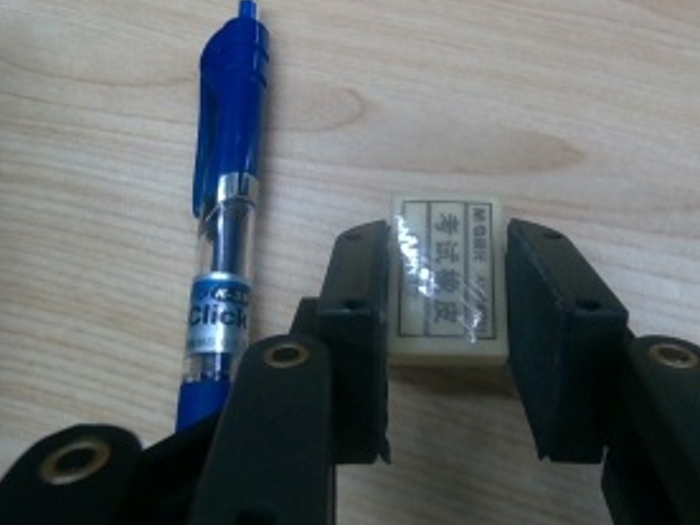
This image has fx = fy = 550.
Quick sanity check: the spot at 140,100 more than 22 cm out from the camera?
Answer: Nope.
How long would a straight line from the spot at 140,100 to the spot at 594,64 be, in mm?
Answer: Best guess: 113 mm.
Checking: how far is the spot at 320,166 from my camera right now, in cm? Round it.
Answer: 13 cm or so.
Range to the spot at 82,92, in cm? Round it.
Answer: It's about 14 cm away.
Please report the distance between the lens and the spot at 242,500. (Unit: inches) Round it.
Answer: Its depth is about 2 in.
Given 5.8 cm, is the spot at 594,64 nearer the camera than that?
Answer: Nope.
